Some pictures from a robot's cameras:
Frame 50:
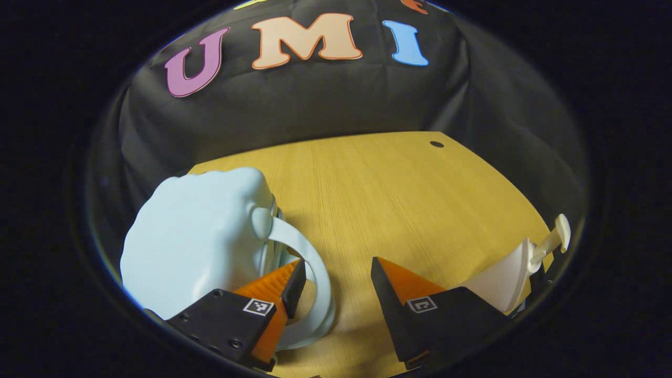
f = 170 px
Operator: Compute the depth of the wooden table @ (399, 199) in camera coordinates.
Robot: I'd estimate 30.8 cm.
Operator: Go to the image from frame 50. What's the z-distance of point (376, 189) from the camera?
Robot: Estimated at 33.6 cm.
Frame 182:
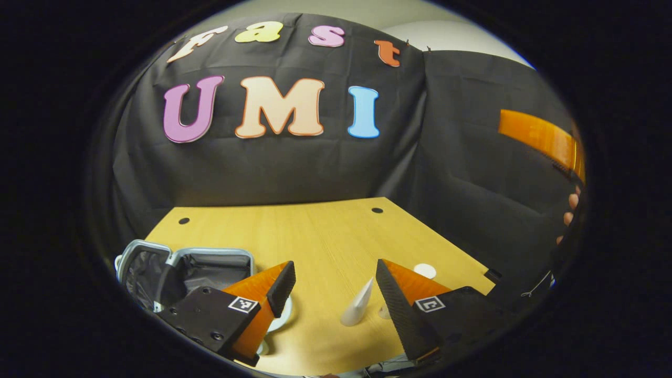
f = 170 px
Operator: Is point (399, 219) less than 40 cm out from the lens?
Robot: No
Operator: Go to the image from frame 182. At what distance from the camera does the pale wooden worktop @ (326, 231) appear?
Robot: Close to 52.5 cm.
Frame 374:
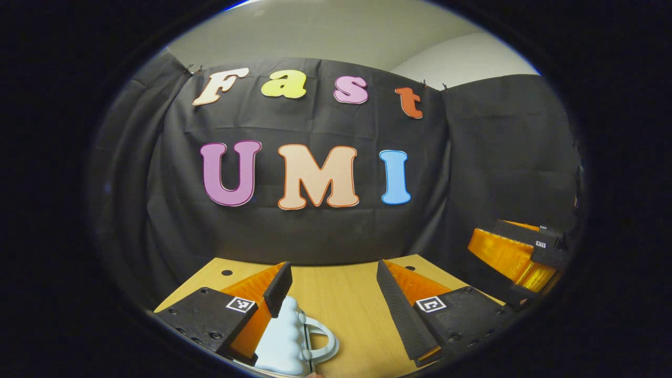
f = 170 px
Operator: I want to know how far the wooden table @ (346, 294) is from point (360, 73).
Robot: That's roughly 115.6 cm.
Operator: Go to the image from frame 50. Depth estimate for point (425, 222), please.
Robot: Roughly 25.7 cm from the viewpoint.
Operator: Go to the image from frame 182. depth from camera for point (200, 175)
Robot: I'd estimate 51.8 cm.
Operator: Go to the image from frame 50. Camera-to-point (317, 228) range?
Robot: Its depth is about 27.2 cm.
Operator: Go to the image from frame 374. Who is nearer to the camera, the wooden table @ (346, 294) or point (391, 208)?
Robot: That's the wooden table @ (346, 294).
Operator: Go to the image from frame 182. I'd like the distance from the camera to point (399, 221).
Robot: About 61.3 cm.
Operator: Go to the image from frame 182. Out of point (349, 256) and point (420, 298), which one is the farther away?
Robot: That would be point (349, 256).
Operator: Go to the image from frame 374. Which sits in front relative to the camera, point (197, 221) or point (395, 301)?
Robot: Point (395, 301).
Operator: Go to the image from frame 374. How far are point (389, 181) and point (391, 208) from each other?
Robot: roughly 15.0 cm
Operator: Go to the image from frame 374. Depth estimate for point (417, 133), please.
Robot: Close to 77.8 cm.
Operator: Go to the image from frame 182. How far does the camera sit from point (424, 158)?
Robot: It's about 80.7 cm away.
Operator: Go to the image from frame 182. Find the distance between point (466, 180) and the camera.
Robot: Point (466, 180) sits about 67.2 cm away.
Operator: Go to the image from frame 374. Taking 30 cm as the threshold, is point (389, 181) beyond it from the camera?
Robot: Yes
